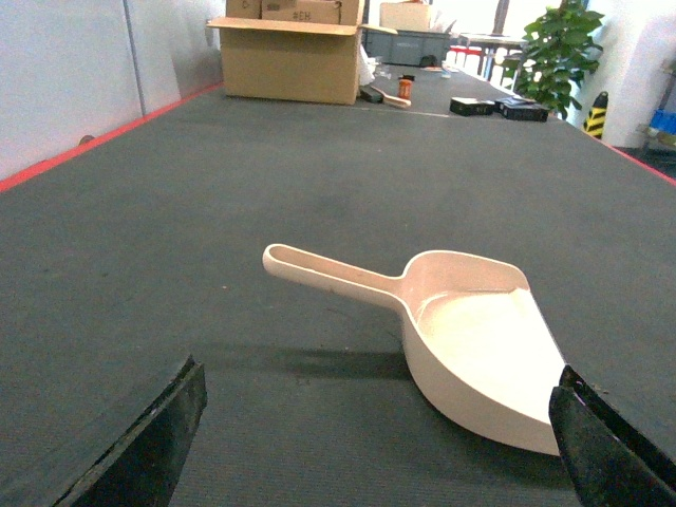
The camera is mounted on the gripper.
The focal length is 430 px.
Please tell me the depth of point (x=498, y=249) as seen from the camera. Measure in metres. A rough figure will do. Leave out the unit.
0.60
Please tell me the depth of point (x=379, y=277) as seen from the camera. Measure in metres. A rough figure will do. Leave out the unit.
0.39
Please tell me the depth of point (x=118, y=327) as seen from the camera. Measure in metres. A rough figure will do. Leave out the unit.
0.41
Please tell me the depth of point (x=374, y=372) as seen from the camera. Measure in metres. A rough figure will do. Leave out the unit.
0.38
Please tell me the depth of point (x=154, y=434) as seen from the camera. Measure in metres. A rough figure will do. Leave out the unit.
0.08
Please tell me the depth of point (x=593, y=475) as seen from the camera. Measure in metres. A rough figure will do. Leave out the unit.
0.08
